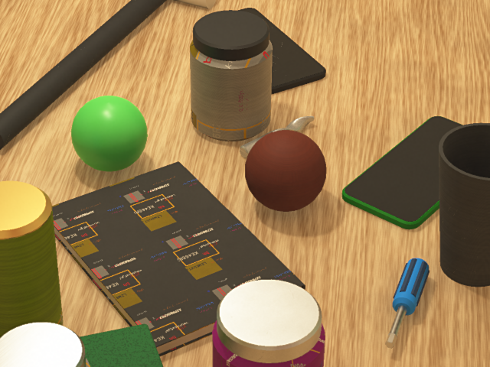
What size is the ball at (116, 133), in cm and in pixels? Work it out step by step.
True size ≈ 6.5 cm
Endpoints: (71, 133), (147, 133)
Size in pixels = 147 - 71 = 76 px
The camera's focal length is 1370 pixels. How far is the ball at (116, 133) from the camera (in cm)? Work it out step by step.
Distance = focal length * true size / size in pixels = 1370 * 6.5 / 76 = 117.2 cm
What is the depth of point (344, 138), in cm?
125.4
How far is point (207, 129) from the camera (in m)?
1.240
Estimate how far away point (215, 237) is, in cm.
111.6
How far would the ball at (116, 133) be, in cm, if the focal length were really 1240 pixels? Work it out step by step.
Distance = focal length * true size / size in pixels = 1240 * 6.5 / 76 = 106.1 cm
